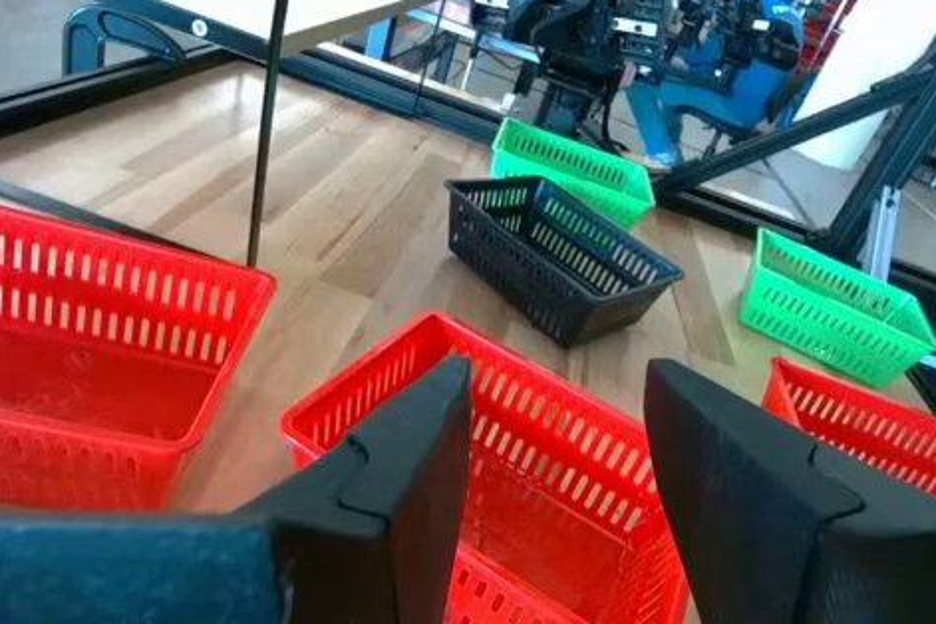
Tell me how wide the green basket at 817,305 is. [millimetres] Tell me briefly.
153 millimeters
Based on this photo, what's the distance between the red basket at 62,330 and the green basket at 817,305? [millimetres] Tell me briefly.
Best guess: 519 millimeters.
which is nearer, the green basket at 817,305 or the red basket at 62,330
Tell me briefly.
It looks like the red basket is nearer.
